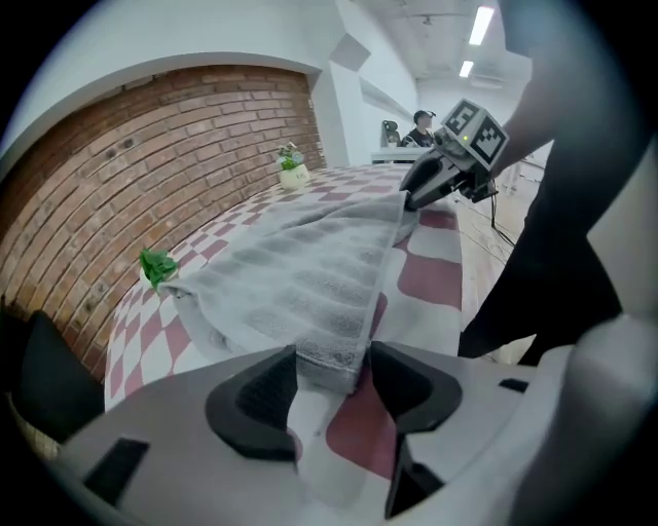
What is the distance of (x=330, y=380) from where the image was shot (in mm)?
97

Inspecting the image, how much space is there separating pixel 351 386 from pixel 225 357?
0.14m

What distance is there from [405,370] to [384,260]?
5.37 inches

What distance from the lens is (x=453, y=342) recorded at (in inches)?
3.91

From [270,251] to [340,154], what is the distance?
1.09 meters

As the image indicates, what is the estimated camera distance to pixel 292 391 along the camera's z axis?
7.9 cm

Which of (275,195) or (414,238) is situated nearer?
(414,238)

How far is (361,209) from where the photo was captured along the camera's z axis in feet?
0.81

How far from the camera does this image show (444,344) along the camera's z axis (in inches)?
3.98

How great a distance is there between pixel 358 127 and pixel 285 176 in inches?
34.65

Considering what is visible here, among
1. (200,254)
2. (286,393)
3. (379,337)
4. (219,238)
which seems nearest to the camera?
(286,393)

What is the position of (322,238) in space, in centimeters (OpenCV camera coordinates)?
(-1.5, -4.0, 22.7)

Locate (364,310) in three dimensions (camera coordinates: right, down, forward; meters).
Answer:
(0.029, 0.041, 0.135)

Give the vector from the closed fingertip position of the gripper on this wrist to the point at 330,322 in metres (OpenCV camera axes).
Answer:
(-0.010, -0.005, 0.018)

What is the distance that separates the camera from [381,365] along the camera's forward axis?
7.9 cm

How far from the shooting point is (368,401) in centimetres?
8.7

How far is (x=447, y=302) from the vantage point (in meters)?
0.13

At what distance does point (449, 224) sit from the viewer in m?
0.21

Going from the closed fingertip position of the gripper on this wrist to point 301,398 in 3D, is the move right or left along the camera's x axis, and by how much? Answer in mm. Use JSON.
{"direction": "left", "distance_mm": 31}

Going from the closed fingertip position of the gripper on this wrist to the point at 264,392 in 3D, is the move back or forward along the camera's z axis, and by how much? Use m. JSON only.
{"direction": "back", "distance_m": 0.054}

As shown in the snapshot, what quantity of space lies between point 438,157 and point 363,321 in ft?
0.94

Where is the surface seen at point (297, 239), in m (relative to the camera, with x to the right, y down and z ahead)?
(-0.052, -0.039, 0.226)

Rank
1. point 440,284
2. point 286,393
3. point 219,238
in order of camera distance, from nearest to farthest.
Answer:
point 286,393
point 440,284
point 219,238

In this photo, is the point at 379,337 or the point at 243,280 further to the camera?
the point at 243,280

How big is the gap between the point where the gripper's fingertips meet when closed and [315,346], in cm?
2.6

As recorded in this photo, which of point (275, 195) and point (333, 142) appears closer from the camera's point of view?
point (275, 195)

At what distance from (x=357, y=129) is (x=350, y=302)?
4.431ft
